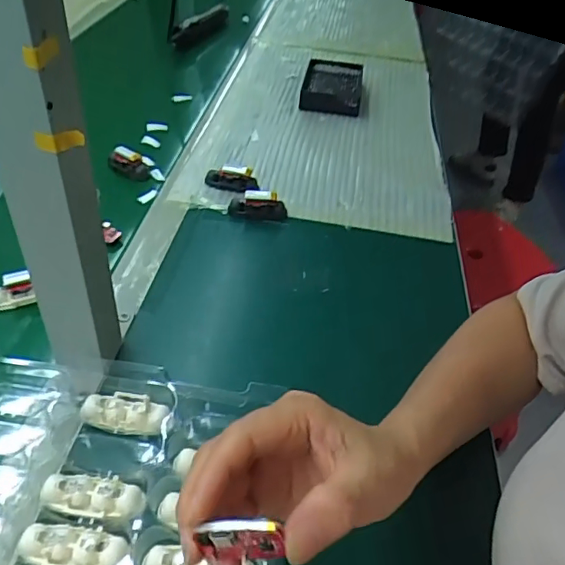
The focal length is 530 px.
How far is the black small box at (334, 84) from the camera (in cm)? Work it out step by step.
Opposite edges: (302, 83), (362, 91)
Real span: about 9.6 cm
Span in the image = sqrt((362 - 302)^2 + (91 - 83)^2) = 61 px
Depth = focal length * real span / span in the image = 530 * 9.6 / 61 = 83.4 cm
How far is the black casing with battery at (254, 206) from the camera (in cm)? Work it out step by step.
Opposite edges: (228, 207), (287, 210)
Real span: about 6.6 cm
Span in the image = sqrt((287 - 228)^2 + (210 - 207)^2) = 59 px
Depth = focal length * real span / span in the image = 530 * 6.6 / 59 = 59.3 cm
